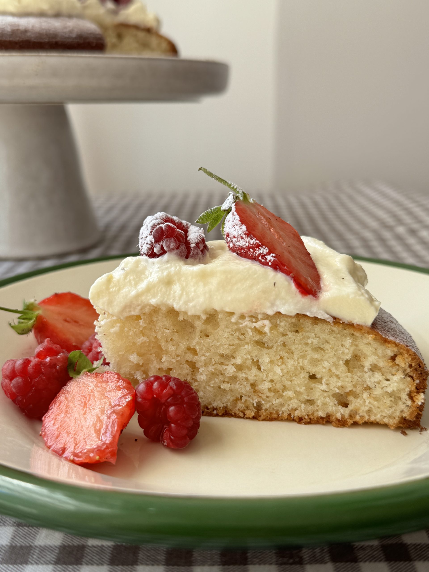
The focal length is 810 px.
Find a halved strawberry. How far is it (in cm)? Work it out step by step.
Location: (262, 238)
Edge pixels: (199, 169), (320, 286)
Span in the image = sqrt((320 - 199)^2 + (286 - 169)^2) = 168 px
True span: about 5.2 cm
Distance = focal length * true span / span in the image = 810 * 5.2 / 168 = 25.1 cm
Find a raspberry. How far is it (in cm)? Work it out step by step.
Location: (168, 411)
Edge pixels: (149, 377), (187, 444)
Span in the image = sqrt((187 - 149)^2 + (444 - 377)^2) = 77 px
True span: about 2.2 cm
Distance = focal length * true span / span in the image = 810 * 2.2 / 77 = 23.1 cm
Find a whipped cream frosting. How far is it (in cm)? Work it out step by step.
Location: (236, 286)
Edge pixels: (94, 284), (377, 302)
Span in the image = sqrt((377 - 94)^2 + (302 - 284)^2) = 284 px
True span: about 8.7 cm
Distance = focal length * true span / span in the image = 810 * 8.7 / 284 = 24.8 cm
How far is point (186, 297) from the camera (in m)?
0.248
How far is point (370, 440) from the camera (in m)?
0.239
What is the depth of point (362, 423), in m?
0.249
